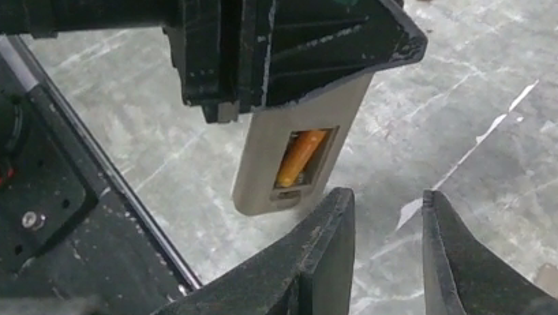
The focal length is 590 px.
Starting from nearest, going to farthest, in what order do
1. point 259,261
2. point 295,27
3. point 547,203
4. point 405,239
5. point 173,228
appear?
point 259,261, point 295,27, point 547,203, point 405,239, point 173,228

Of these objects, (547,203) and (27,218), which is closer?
(547,203)

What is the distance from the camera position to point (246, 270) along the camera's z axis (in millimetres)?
96

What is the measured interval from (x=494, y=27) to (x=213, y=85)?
0.687ft

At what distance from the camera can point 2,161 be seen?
1.449ft

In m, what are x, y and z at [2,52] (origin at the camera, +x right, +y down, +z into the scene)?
(-0.206, -0.081, 0.499)

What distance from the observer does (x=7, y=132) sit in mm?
438

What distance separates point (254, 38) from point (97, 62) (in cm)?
30.0

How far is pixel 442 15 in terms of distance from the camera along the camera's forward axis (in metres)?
0.349

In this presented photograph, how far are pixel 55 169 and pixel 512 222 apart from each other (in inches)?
11.67

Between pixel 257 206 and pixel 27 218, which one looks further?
pixel 27 218

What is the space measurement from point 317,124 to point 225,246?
127mm

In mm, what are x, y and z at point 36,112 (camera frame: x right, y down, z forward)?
(-166, -33, 457)

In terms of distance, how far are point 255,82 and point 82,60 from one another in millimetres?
301

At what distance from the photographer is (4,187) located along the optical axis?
441mm

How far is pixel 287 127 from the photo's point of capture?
0.262 meters

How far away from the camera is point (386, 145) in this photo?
1.113ft

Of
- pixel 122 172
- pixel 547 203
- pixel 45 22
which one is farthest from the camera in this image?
pixel 122 172

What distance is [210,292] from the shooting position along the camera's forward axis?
8.8 centimetres

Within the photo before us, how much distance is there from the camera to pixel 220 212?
37.5cm

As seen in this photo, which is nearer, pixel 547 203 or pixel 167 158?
pixel 547 203

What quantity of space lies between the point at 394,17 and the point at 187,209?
8.26 inches

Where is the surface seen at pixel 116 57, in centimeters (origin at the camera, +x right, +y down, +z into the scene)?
(-11.3, -7.2, 45.2)
